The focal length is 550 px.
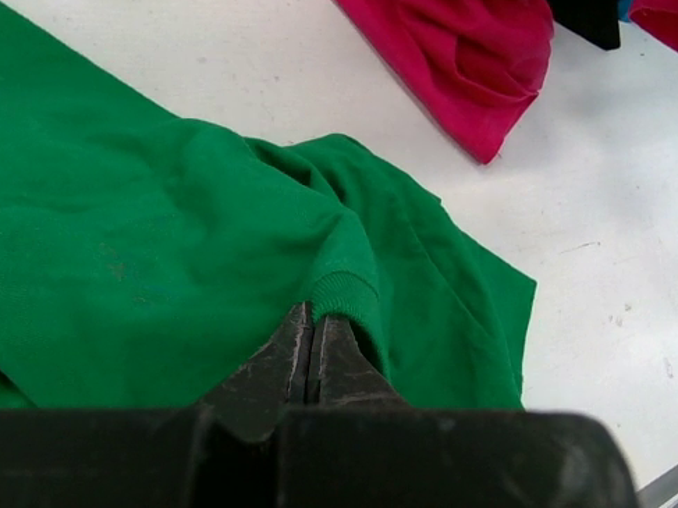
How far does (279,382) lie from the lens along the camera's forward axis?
9.2cm

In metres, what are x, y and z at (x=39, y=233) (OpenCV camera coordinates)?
(-0.111, -0.008, 0.201)

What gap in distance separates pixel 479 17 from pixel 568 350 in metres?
0.211

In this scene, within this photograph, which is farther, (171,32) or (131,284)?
(171,32)

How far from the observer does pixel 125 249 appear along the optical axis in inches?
8.33

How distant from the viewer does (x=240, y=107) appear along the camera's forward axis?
28.9cm

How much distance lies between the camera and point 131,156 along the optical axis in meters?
0.234

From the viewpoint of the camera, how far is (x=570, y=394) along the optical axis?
333 millimetres

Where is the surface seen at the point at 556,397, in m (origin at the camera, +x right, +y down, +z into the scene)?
(0.131, 0.087, 0.328)

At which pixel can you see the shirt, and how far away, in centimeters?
(315, 316), 13.4 centimeters

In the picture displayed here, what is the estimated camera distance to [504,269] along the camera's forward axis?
0.321 m

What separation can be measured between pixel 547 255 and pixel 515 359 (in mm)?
85

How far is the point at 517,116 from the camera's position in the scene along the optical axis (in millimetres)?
371

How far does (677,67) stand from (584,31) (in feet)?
0.402

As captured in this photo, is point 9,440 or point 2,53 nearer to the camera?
point 9,440

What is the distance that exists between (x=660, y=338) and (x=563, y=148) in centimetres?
15.1

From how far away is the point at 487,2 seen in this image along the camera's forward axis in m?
0.328
